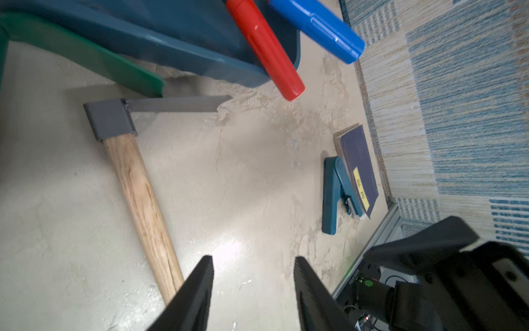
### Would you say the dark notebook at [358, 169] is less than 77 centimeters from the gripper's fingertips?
yes

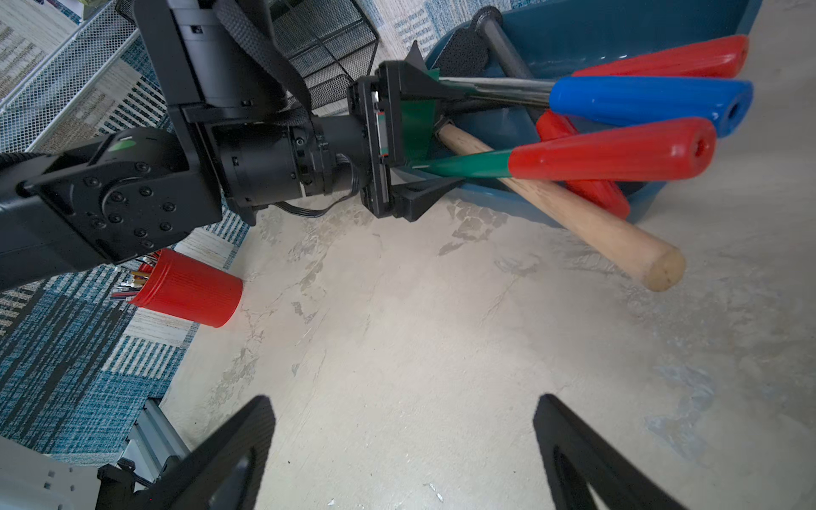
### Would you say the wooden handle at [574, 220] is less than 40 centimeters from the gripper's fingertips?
yes

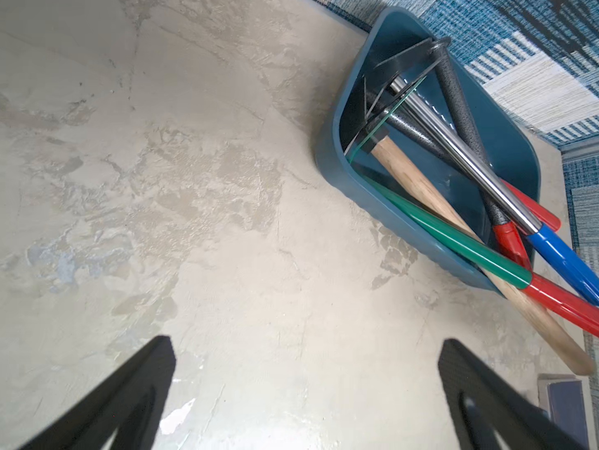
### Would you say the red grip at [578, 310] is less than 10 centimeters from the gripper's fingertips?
no

